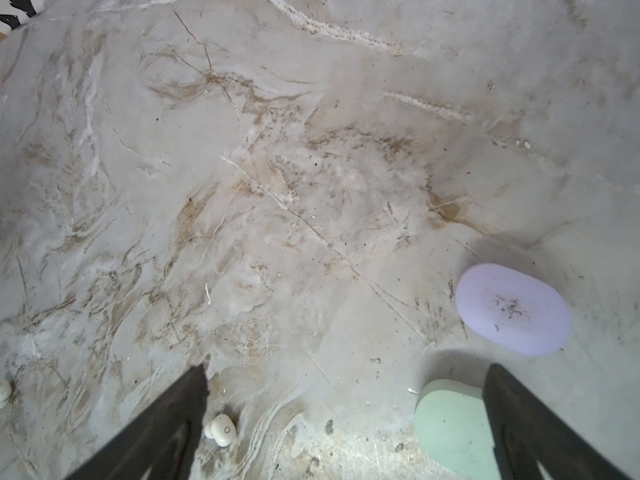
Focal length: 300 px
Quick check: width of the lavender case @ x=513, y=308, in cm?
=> It's about 4.0 cm across.
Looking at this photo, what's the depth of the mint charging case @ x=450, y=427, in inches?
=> Depth: 6.6 in.
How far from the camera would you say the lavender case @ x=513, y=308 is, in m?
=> I'd estimate 0.164 m.
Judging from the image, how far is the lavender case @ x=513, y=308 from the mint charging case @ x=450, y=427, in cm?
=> The distance is about 7.3 cm.
